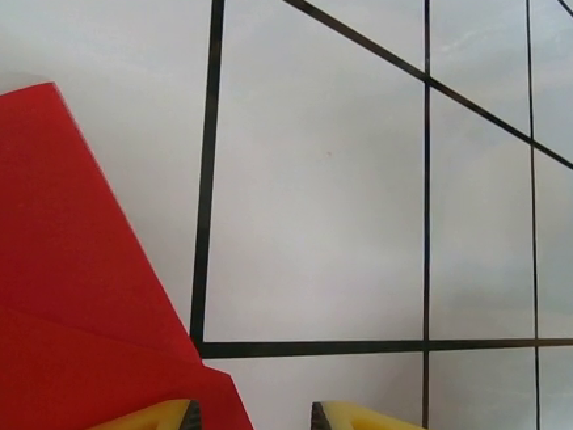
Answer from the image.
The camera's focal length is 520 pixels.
(1) I need to know which is nearer the camera, point 521,308 or the table seen at 357,180.
Solution: the table seen at 357,180
(2) Depth to point 127,22, please. Roughly is fine.
Solution: 0.11m
(3) Q: distance between point 498,350 and the table seen at 357,180? Roughly is fine.
Solution: 0.11m
(4) What distance separates point 572,362 from the camera? Roughly is fine.
Solution: 0.29m
(5) Depth check: is point 127,296 in front of point 498,350 from the camera's point of view? Write 1 for yes and 0 for no.
Solution: 1
